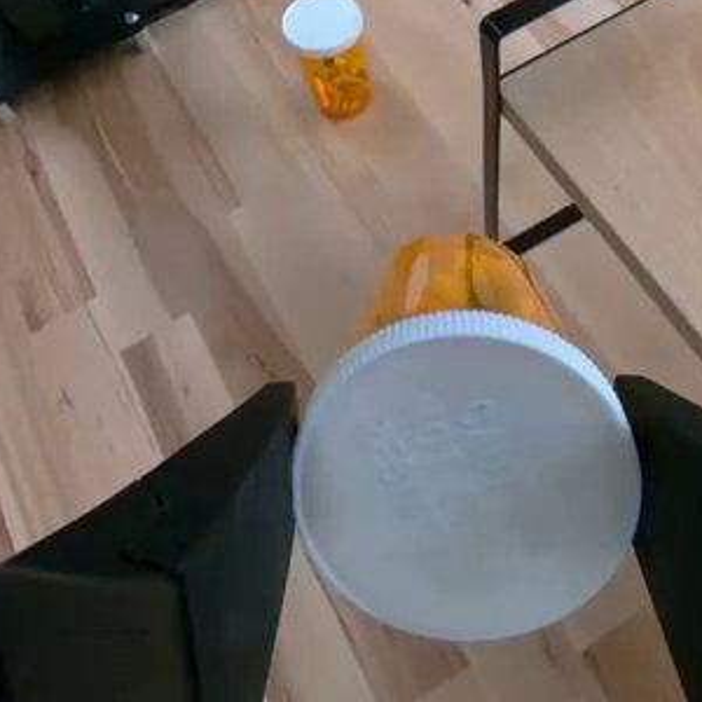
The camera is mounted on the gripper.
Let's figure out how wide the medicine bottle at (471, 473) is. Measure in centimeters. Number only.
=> 4.3
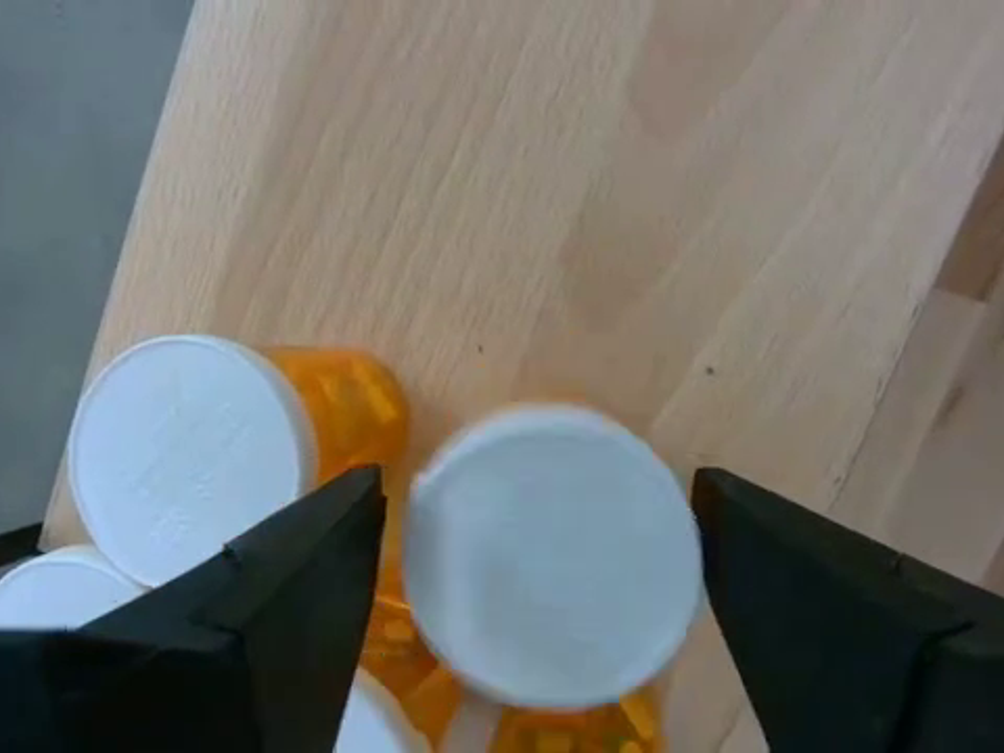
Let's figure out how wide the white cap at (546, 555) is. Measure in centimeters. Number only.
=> 4.0
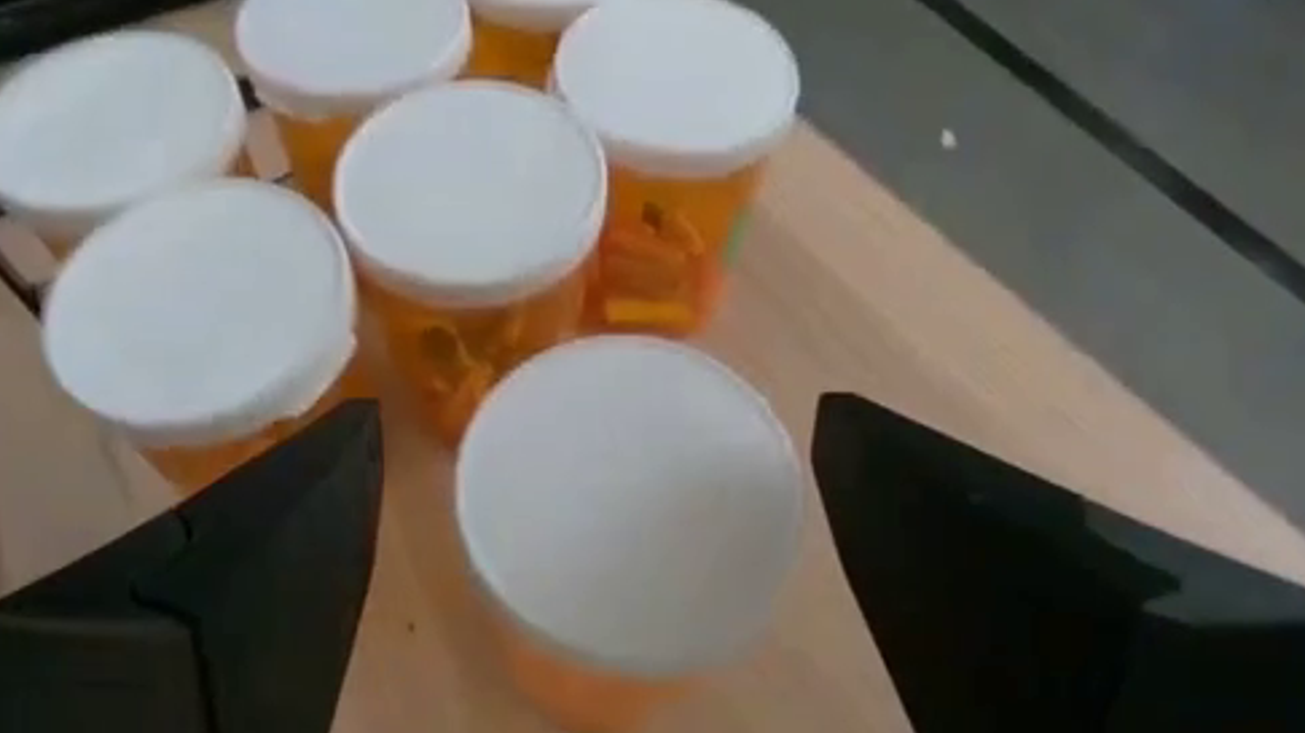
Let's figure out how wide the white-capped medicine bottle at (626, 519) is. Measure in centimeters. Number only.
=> 4.5
